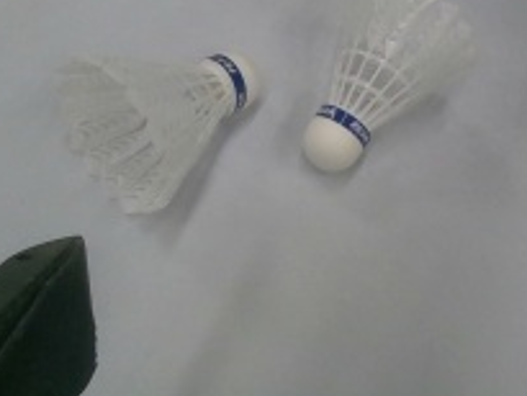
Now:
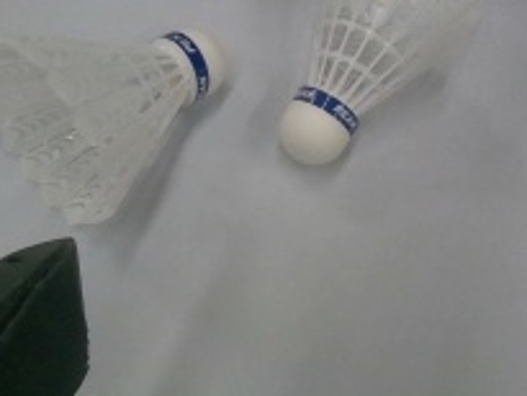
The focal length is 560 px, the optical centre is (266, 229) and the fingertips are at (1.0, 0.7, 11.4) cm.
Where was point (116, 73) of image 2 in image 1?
[175, 89]
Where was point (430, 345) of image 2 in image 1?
[428, 335]
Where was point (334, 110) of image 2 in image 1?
[350, 126]
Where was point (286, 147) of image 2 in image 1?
[308, 156]
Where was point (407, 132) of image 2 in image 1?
[412, 146]
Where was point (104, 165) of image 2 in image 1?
[154, 165]
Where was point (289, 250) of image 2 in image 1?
[308, 244]
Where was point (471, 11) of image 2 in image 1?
[469, 47]
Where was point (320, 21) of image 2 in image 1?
[340, 50]
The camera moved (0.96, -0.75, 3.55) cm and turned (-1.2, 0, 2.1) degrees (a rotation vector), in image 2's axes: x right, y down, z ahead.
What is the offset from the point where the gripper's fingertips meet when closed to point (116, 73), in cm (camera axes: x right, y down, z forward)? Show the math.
Match in image 1: (175, 89)
Lens distortion: small
With the camera's turn undone = (175, 89) rotated by (1.2, 0, -2.1) degrees = (169, 80)
Shift in x = 169 - 116 = 53 px
Pixels from centre = 169 - 266 = -97 px
Depth = (focal length × move right - pixels from centre × move ahead) / shift = (560 × 0.96 - (-97) × 3.55) / 53 = (537.6 - (-344.35)) / 53 = 881.95 / 53 = 16.6 cm
Right of the camera = (x - centre x) × depth / focal length = (116 - 266) × 16.6 / 560 = -4.4 cm
Down from the camera = (y - centre y) × depth / focal length = (73 - 229) × 16.6 / 560 = -4.6 cm
From the fingertips = (right, down, depth) - fingertips = (-4.4, -4.6, 16.6) - (1.0, 0.7, 11.4) = (-5.4, -5.3, 5.2) cm
Would closing now pinch that exact spot? no
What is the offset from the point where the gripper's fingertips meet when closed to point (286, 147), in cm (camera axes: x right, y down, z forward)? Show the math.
Match in image 1: (308, 156)
Lens distortion: small
With the camera's turn undone = (308, 156) rotated by (1.2, 0, -2.1) degrees = (305, 143)
Shift in x = 305 - 286 = 19 px
Pixels from centre = 305 - 266 = 39 px
Depth = (focal length × move right - pixels from centre × move ahead) / shift = (560 × 0.96 - 39 × 3.55) / 19 = (537.6 - 138.45) / 19 = 399.15 / 19 = 21.0 cm
Right of the camera = (x - centre x) × depth / focal length = (286 - 266) × 21.0 / 560 = 0.8 cm
Down from the camera = (y - centre y) × depth / focal length = (147 - 229) × 21.0 / 560 = -3.1 cm
From the fingertips = (right, down, depth) - fingertips = (0.8, -3.1, 21.0) - (1.0, 0.7, 11.4) = (-0.2, -3.8, 9.6) cm
Would closing now pinch that exact spot? no
